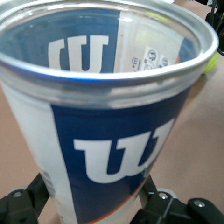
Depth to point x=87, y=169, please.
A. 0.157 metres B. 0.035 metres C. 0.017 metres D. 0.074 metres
D
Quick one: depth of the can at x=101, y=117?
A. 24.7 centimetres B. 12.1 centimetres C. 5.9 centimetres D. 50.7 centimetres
C
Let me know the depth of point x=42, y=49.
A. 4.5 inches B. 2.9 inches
A
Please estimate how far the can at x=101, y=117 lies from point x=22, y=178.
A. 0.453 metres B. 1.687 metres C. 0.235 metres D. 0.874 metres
C
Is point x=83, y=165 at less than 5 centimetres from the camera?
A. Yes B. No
B
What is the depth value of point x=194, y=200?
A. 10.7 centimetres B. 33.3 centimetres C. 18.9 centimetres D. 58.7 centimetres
A
